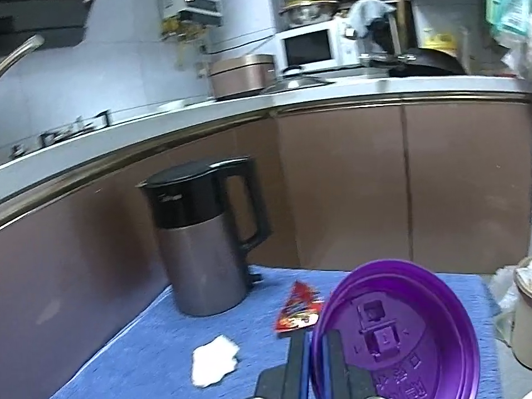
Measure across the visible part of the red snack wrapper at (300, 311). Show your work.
Actual size ≈ 7.0 cm
Edge pixels: (292, 330), (312, 288)
Apparent size = √((312 - 292)² + (330 - 288)²) = 47 px
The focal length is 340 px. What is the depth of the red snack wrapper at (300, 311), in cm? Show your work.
Distance from the camera = focal length · actual size / apparent size = 340 · 7.0 / 47 = 50.6 cm
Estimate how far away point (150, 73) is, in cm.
120.5
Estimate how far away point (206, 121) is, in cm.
77.0
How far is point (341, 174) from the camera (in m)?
1.174
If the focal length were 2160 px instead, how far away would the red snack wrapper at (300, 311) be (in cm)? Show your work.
Distance from the camera = focal length · actual size / apparent size = 2160 · 7.0 / 47 = 321.7 cm
